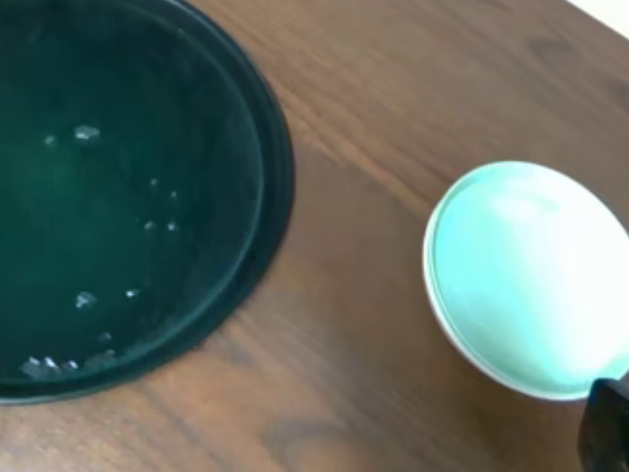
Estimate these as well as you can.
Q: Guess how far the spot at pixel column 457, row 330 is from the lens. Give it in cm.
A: About 46.3 cm
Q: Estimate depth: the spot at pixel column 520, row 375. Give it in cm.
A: About 47.2 cm
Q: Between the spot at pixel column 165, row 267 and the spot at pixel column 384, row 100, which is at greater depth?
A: The spot at pixel column 384, row 100
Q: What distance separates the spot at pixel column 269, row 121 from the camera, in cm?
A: About 50.2 cm
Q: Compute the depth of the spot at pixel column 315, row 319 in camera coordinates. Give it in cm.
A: About 45.5 cm
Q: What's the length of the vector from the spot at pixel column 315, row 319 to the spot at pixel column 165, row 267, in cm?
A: About 11.4 cm
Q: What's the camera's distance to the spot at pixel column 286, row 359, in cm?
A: About 43.8 cm
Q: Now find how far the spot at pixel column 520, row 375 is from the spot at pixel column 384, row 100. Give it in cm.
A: About 25.1 cm
